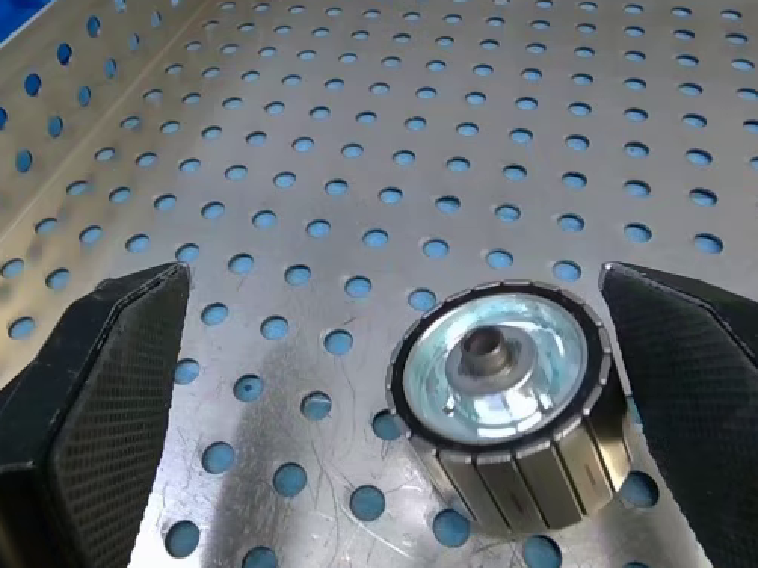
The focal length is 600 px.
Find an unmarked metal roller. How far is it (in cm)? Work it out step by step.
Pixel: (505, 393)
Edges: (476, 287), (540, 529)
Size in the image = √((540 − 476)² + (529 − 287)²) = 250 px
Real size ≈ 4.2 cm
Depth = focal length × real size ÷ size in the image = 600 × 4.2 ÷ 250 = 10.1 cm
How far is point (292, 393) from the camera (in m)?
0.131
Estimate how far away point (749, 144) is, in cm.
16.8
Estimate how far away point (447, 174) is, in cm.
17.2
